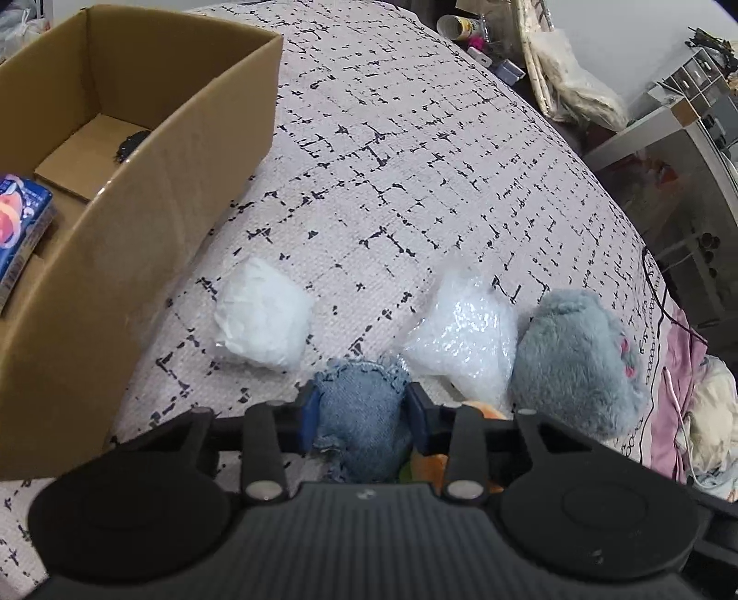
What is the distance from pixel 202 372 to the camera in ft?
0.472

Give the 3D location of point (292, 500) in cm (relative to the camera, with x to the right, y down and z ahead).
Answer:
(-1.4, 3.6, 5.7)

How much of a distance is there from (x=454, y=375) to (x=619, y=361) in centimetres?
9.5

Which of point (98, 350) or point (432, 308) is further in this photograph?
point (432, 308)

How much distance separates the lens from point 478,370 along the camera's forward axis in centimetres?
17.2

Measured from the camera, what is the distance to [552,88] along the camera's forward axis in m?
0.497

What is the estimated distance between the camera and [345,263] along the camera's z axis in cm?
18.9

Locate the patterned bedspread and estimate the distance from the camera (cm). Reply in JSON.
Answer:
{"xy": [415, 162], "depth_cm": 24.9}

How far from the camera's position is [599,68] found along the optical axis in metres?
0.566

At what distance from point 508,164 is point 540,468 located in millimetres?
327

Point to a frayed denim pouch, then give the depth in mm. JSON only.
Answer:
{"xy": [365, 416], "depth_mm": 133}

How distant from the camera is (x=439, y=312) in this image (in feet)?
0.596

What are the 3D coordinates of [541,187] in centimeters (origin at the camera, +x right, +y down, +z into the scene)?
(19.2, -13.0, 32.1)

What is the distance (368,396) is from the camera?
137 mm

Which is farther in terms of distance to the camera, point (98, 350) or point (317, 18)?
point (317, 18)

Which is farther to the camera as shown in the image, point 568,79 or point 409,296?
point 568,79

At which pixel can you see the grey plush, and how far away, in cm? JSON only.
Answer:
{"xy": [577, 360], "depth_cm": 15.4}

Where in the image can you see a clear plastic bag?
(466, 337)

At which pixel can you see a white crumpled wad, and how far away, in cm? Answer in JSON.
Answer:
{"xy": [263, 319], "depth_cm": 13.7}

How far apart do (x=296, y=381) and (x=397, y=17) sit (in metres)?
0.538

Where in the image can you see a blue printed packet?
[21,226]

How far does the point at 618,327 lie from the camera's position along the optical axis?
173 millimetres

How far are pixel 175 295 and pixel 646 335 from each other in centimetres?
46.9
